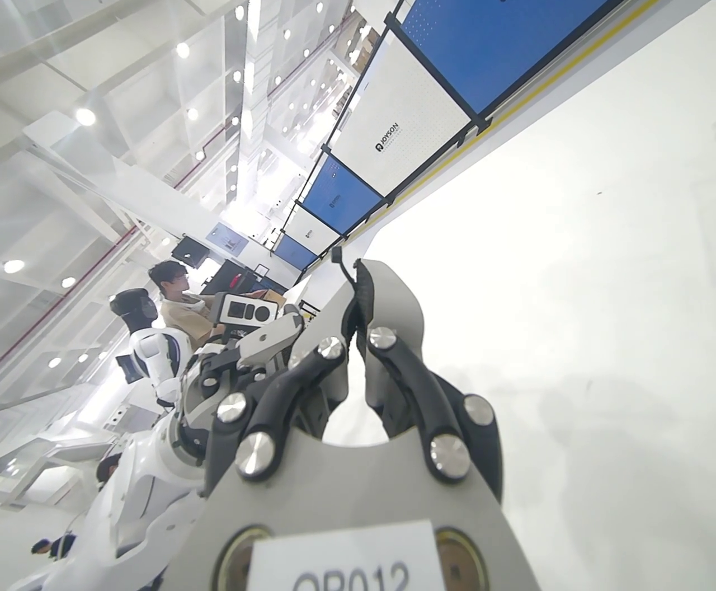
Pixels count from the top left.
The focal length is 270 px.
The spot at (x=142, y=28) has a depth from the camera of 3.99 metres.
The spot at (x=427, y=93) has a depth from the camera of 2.11 metres.
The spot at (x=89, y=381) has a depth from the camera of 5.11 metres.
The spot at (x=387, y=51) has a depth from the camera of 1.98 metres.
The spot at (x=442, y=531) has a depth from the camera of 0.05 metres.
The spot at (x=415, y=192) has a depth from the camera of 2.69 metres.
